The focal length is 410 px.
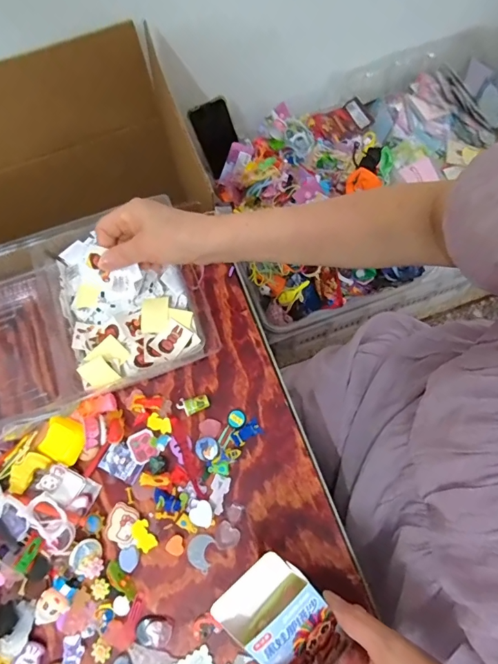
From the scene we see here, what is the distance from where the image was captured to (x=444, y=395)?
0.924ft

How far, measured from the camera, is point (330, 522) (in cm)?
40.7

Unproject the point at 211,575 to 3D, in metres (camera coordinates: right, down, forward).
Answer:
(-0.037, 0.236, 0.394)

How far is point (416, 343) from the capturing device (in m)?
0.491

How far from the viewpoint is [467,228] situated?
287 mm

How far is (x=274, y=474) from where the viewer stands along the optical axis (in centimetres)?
42.5

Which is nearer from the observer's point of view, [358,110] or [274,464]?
[274,464]

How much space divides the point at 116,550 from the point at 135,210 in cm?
33.4

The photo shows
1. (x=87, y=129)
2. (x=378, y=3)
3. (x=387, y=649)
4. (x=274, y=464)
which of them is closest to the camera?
(x=387, y=649)

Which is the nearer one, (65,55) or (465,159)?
(65,55)

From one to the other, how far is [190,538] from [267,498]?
86 mm

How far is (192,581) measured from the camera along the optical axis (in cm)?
39.3

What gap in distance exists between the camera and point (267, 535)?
406mm

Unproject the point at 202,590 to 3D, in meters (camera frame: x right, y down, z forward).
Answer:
(-0.045, 0.249, 0.390)

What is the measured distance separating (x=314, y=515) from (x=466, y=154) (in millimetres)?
761

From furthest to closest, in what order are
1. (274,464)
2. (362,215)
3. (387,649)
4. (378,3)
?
1. (378,3)
2. (274,464)
3. (362,215)
4. (387,649)

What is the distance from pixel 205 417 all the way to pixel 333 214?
0.812ft

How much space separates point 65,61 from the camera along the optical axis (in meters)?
0.625

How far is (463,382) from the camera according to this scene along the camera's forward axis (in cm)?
26.7

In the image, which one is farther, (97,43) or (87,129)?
(87,129)

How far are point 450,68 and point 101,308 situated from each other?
34.74 inches

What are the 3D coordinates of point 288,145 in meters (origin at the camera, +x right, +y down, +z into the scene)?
(0.074, -0.347, 0.757)

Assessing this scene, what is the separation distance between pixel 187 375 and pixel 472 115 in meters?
0.835
